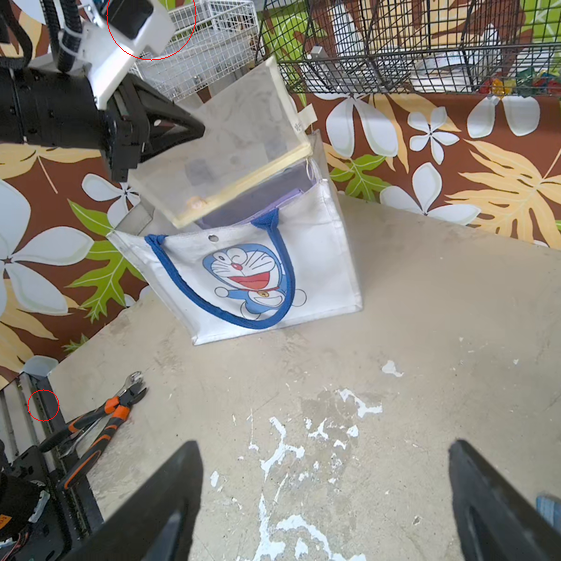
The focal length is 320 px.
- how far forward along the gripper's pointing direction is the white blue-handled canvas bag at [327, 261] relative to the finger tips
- 37.3 cm
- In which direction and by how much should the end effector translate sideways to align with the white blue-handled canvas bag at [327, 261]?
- Right by 0.3 cm
